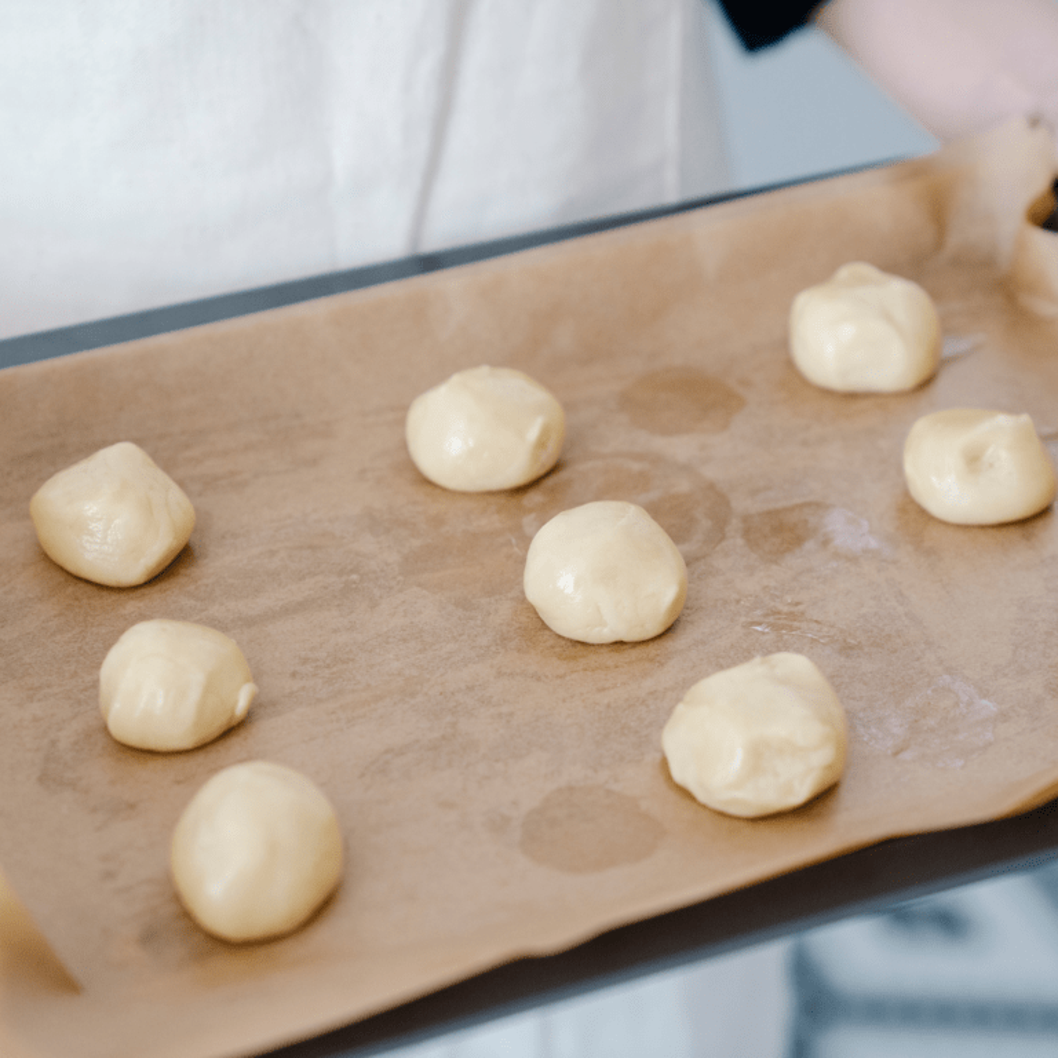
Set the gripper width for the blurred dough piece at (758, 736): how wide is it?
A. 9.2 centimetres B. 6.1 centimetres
B
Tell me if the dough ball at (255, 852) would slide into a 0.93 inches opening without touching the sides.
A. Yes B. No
B
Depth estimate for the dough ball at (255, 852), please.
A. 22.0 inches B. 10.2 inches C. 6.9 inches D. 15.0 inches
A
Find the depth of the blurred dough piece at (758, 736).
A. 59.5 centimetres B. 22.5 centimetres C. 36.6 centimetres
A
